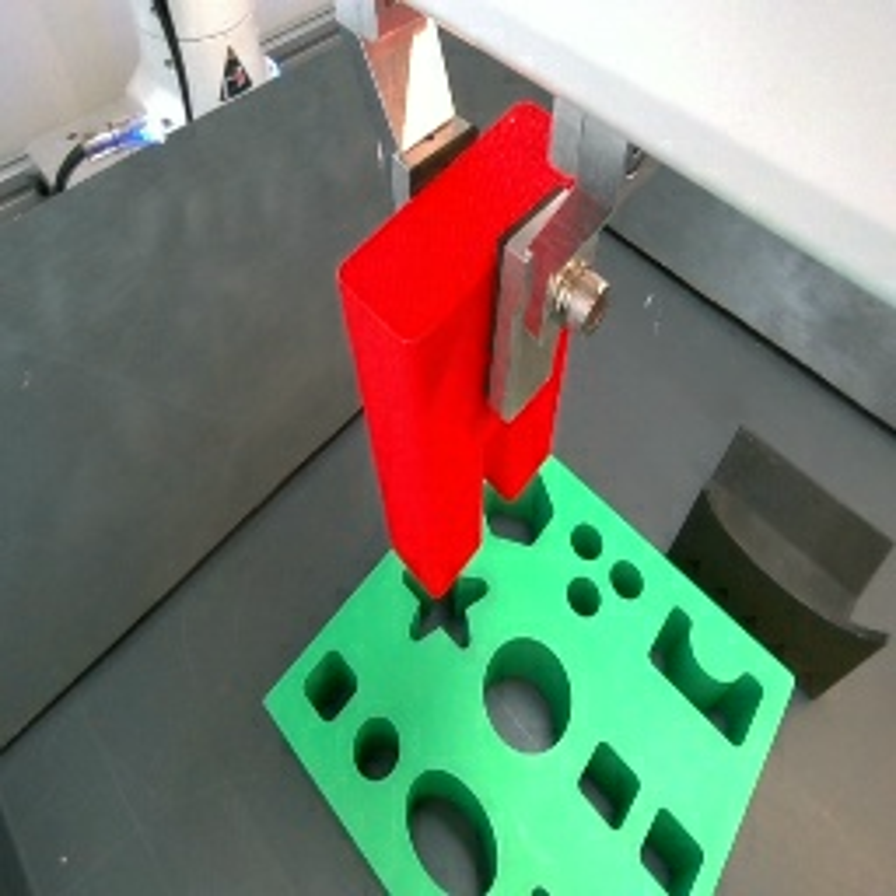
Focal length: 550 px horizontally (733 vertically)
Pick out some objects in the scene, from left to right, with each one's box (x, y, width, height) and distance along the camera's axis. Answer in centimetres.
1. green shape sorting board: [266, 458, 528, 438]; 32.0 cm
2. black curved block: [668, 430, 224, 266]; 41.9 cm

